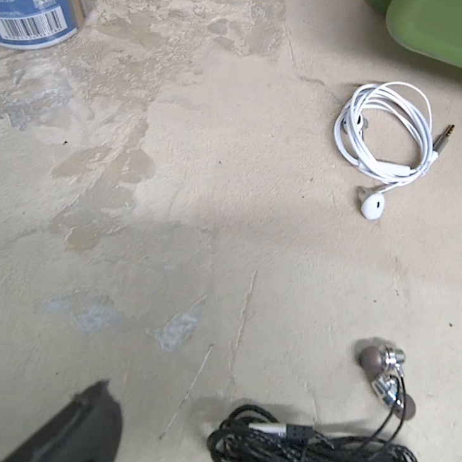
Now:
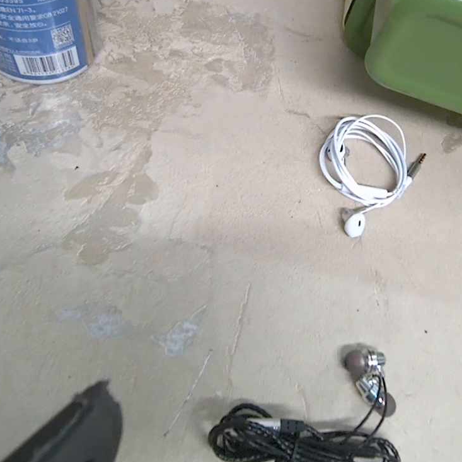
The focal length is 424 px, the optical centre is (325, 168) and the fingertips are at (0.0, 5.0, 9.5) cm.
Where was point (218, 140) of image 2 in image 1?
[221, 111]
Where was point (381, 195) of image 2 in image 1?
[402, 172]
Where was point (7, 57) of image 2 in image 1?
out of view
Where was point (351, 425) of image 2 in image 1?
[366, 429]
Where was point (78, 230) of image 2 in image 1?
[67, 212]
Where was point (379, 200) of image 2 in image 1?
[400, 178]
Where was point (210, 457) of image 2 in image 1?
out of view
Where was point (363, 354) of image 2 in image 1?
[380, 351]
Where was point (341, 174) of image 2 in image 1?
[358, 149]
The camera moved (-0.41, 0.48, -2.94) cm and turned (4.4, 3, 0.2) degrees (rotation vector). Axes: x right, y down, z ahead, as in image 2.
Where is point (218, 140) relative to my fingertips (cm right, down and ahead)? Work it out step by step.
In image 1: (221, 111)
Lens distortion: small
Corrected for the turn = (221, 111) rotated by (-4.4, -3, -0.2) degrees = (198, 144)
Disparity in x = 198 - 218 = -20 px
Pixels from centre = 198 - 325 = -127 px
Depth = (focal length * move right - pixels from centre * move ahead) / disparity = (424 * (-0.41) - (-127) * (-2.94)) / (-20) = (-173.84 - 373.38) / (-20) = -547.22 / (-20) = 27.4 cm
Right of the camera = (x - centre x) * depth / focal length = (218 - 325) * 27.4 / 424 = -6.9 cm
Down from the camera = (y - centre y) * depth / focal length = (140 - 168) * 27.4 / 424 = -1.8 cm
From the fingertips = (right, down, depth) - fingertips = (-6.9, -1.8, 27.4) - (0.0, 5.0, 9.5) = (-6.9, -6.8, 17.9) cm
Would closing now pinch that exact spot? no
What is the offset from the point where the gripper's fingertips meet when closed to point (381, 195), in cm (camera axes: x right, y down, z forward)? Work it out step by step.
In image 1: (402, 172)
Lens distortion: small
Corrected for the turn = (402, 172) rotated by (-4.4, -3, -0.2) degrees = (380, 204)
Disparity in y = 204 - 195 = 9 px, too small to triangulate
Depth ~ 28.8 cm
Right of the camera = (x - centre x) * depth / focal length = (381 - 325) * 28.8 / 424 = 3.8 cm
Down from the camera = (y - centre y) * depth / focal length = (195 - 168) * 28.8 / 424 = 1.8 cm
From the fingertips = (right, down, depth) - fingertips = (3.8, 1.8, 28.8) - (0.0, 5.0, 9.5) = (3.8, -3.2, 19.3) cm
Would closing now pinch that exact spot? no
